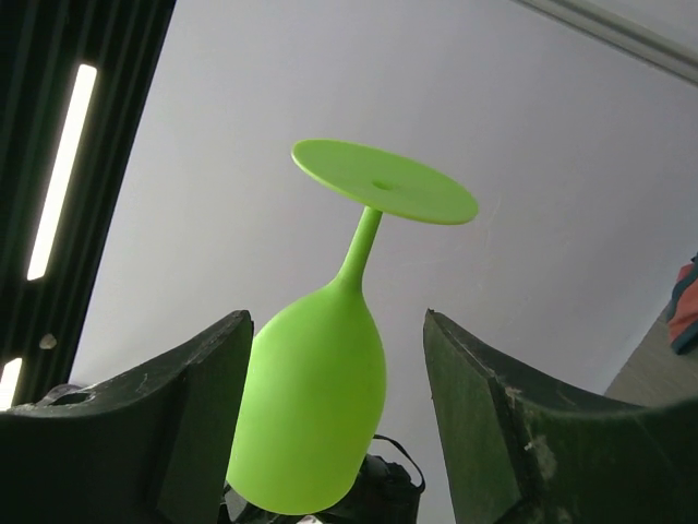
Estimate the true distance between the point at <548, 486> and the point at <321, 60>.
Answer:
Somewhere around 28.9 inches.
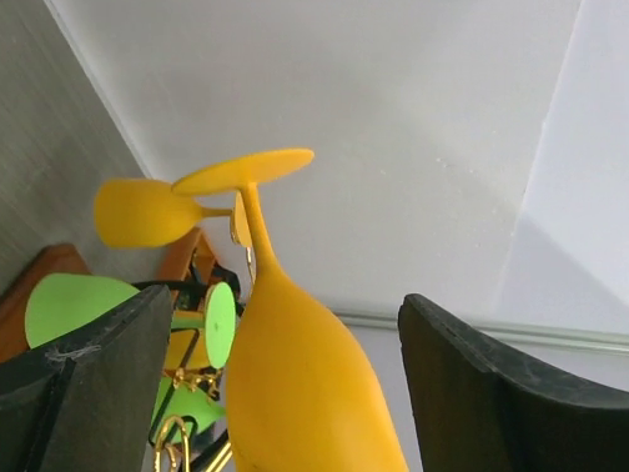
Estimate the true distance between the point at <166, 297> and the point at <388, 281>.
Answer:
Somewhere around 32.4 inches.
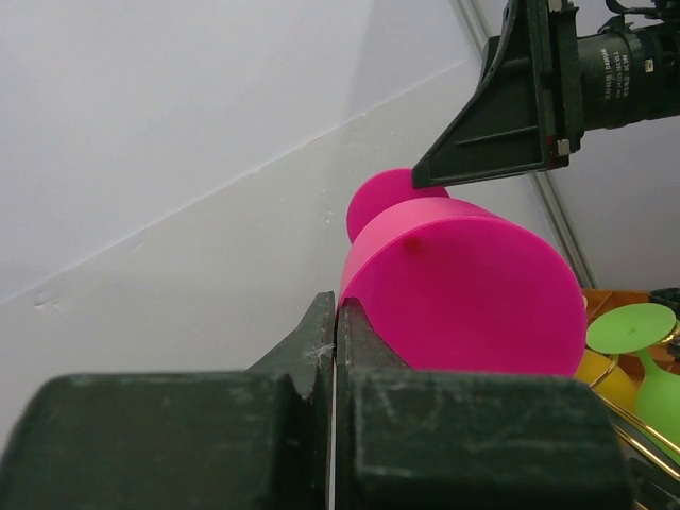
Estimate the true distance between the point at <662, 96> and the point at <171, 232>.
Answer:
Somewhere around 21.2 inches.
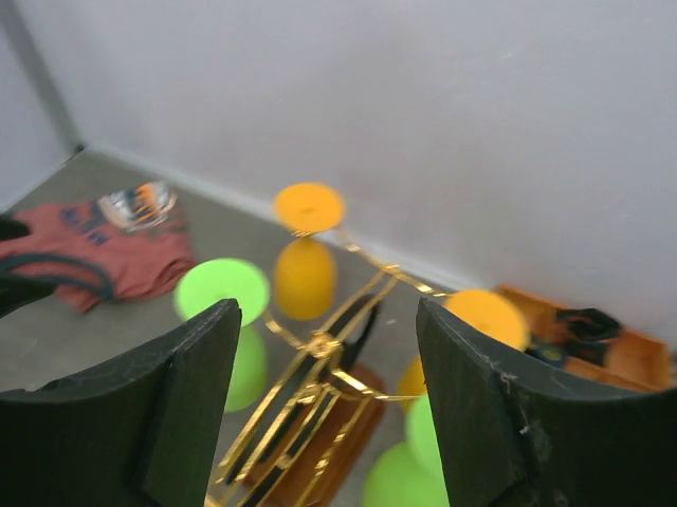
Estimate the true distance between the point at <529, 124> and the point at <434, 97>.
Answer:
Somewhere around 4.6 inches.
